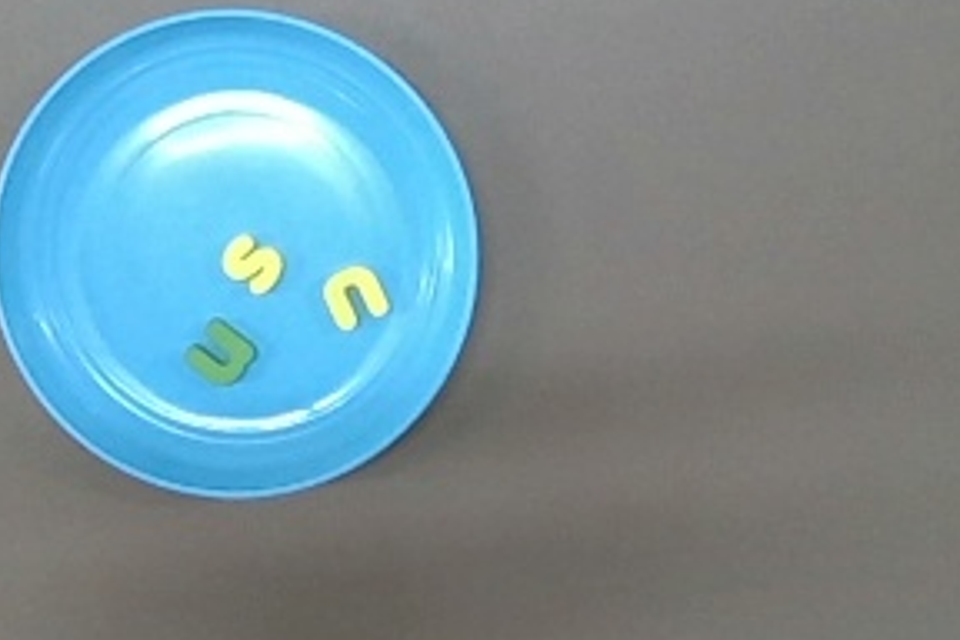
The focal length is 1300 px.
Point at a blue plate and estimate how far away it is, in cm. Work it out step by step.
Position in the image: (231, 248)
Edge pixels: (233, 11), (233, 495)
Span in the image = 495 - 11 = 484 px
True span ≈ 19.7 cm
Distance from the camera = focal length * true span / span in the image = 1300 * 19.7 / 484 = 52.9 cm
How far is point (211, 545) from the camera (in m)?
0.561
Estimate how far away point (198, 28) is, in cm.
51.9
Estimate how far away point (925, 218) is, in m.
0.534
